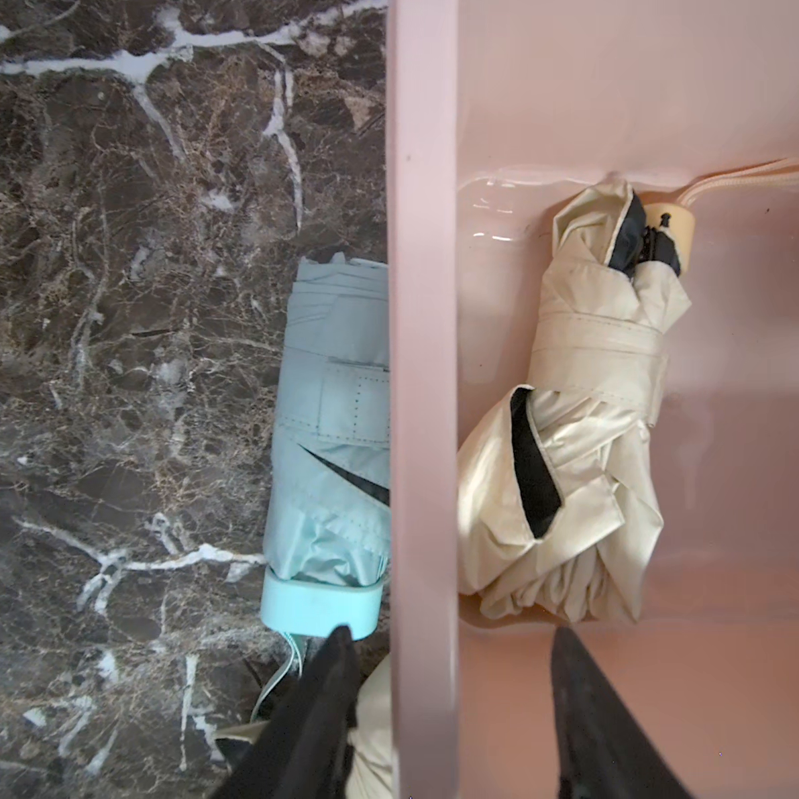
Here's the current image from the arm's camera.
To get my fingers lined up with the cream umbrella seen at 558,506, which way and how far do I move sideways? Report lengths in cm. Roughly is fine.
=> It's 4cm right.
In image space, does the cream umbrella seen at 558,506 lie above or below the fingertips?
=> In the photo, the cream umbrella seen at 558,506 is above the fingertips.
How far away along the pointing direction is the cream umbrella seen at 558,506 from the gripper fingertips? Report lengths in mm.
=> 65mm from the fingertips.
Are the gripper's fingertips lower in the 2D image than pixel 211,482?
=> Yes.
